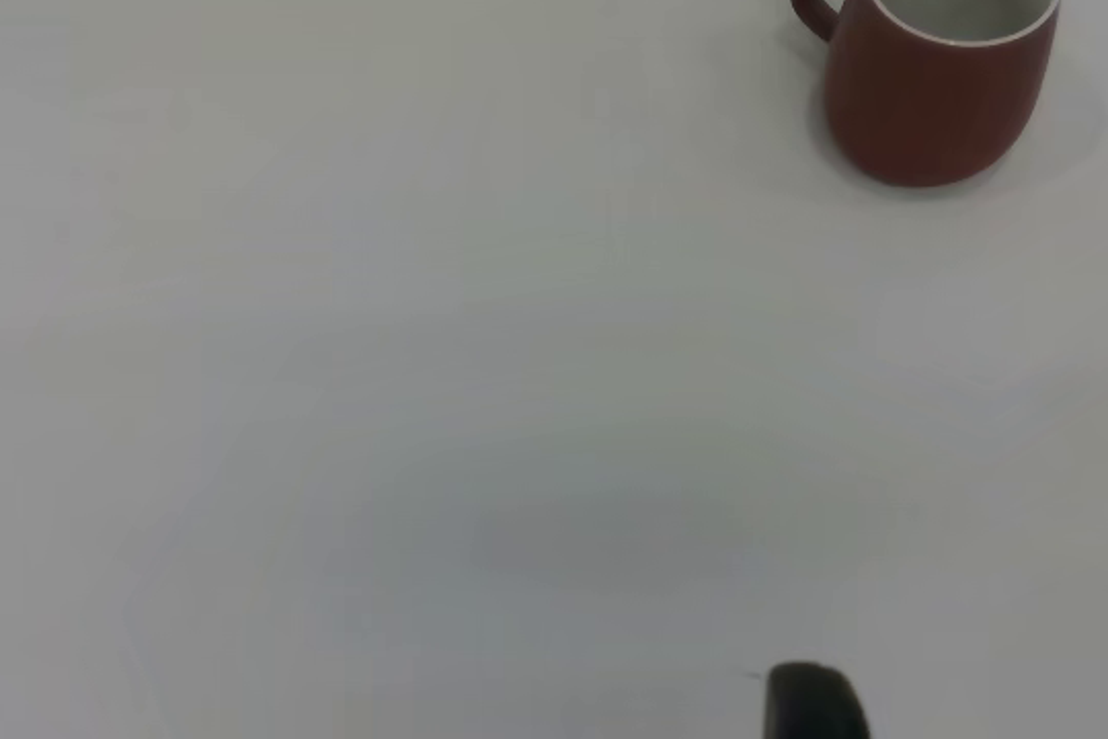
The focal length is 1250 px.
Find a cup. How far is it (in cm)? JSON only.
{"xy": [938, 60], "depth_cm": 50.8}
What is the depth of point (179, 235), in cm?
56.7
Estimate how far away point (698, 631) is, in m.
0.485
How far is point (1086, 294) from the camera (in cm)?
55.2
